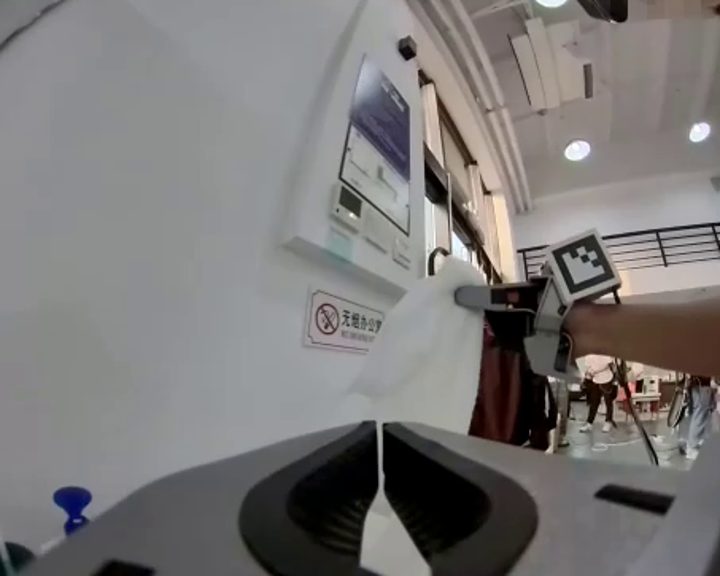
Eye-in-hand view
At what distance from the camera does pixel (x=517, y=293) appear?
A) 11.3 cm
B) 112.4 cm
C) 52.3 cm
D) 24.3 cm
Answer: D
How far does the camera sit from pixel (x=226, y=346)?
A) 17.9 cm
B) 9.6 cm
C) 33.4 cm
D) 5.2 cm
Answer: C
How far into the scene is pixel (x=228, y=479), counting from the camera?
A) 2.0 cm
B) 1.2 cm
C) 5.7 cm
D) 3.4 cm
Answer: C
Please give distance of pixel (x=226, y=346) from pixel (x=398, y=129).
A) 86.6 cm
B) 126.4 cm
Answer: A
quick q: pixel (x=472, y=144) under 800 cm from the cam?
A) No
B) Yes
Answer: B
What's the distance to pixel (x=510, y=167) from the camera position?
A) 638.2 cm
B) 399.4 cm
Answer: B
